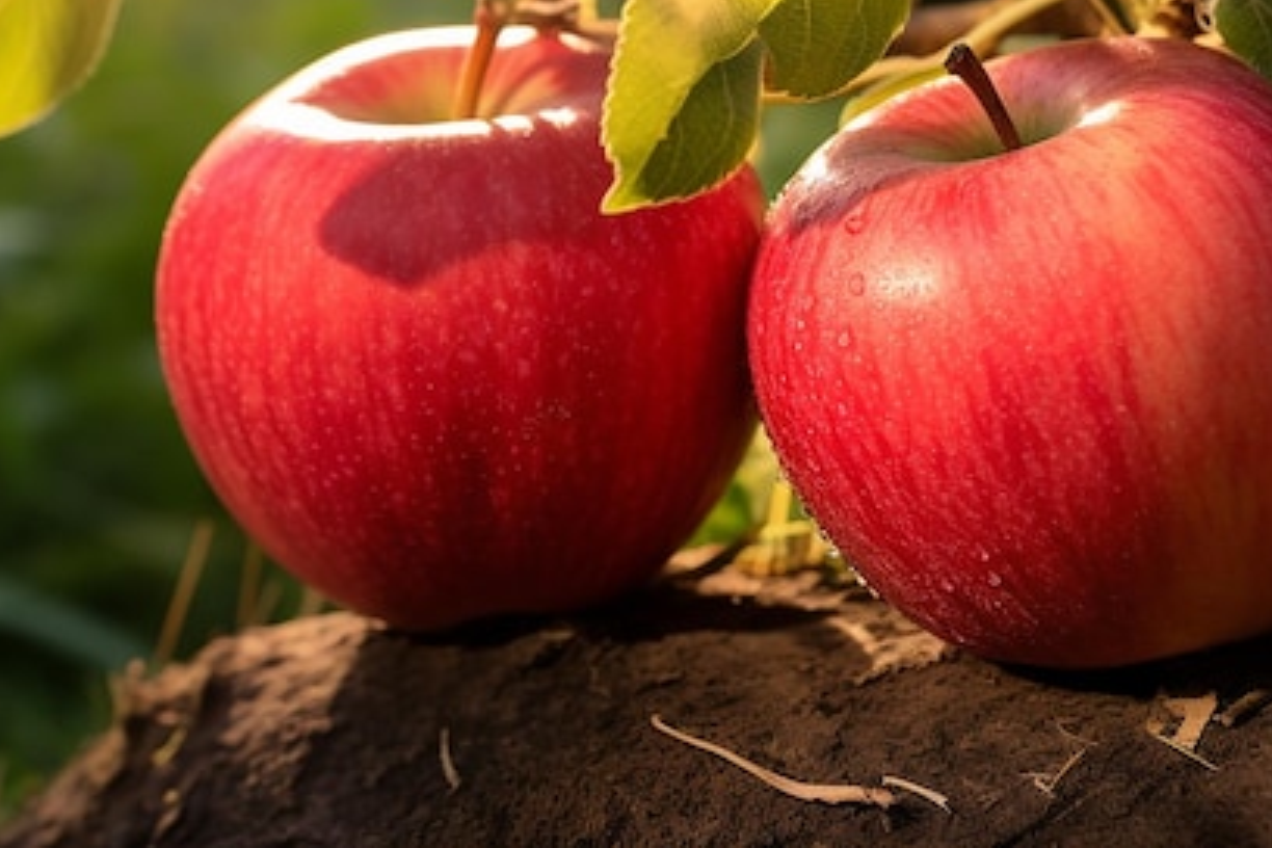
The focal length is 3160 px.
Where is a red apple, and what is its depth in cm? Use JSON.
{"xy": [1080, 353], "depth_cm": 35.9}
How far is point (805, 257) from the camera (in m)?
0.38
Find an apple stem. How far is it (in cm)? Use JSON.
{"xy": [478, 57], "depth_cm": 43.3}
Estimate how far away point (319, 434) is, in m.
0.40
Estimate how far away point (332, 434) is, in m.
0.40
